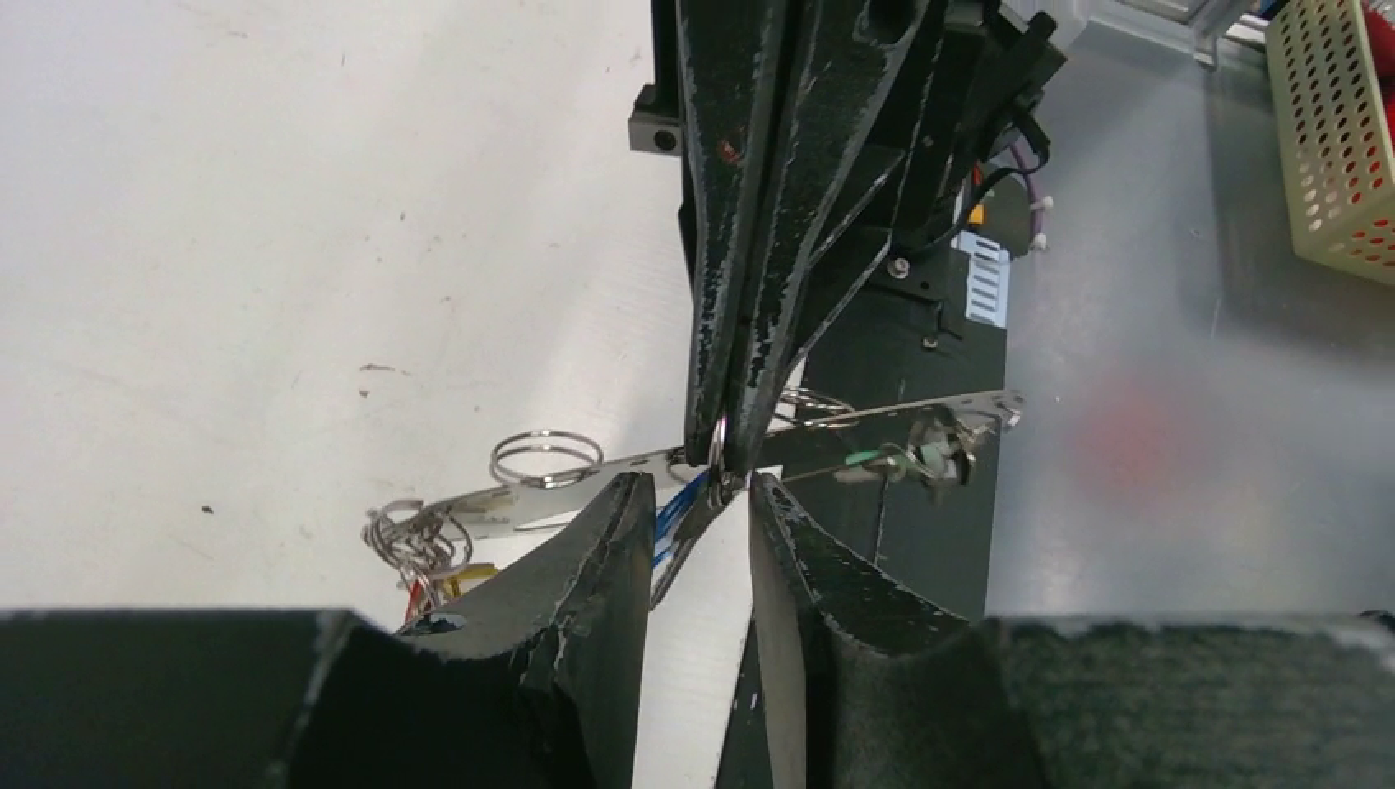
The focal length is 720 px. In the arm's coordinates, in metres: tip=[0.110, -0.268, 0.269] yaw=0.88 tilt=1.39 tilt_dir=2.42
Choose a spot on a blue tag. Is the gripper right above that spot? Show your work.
Blue tag: pixel (678, 523)
Where the gripper would land: (699, 489)
Offset right in the picture: about -0.004 m
Offset up in the picture: about -0.007 m
Picture right, in the arm's axes = (cos(yaw), sin(yaw)) = (cos(0.88), sin(0.88)) = (0.637, 0.771)
Picture up, in the arm's axes = (-sin(yaw), cos(yaw)) = (-0.771, 0.637)
Move = offset right * picture right + offset up * picture up = -0.004 * (0.637, 0.771) + (-0.007) * (-0.771, 0.637) = (0.003, -0.008) m
Goal = tip + move = (0.110, -0.268) + (0.003, -0.008) = (0.113, -0.276) m
Length of the move = sqrt(0.003^2 + (-0.008)^2) = 0.009 m
Lined up (within 0.02 m)? 0.009 < 0.02, so yes
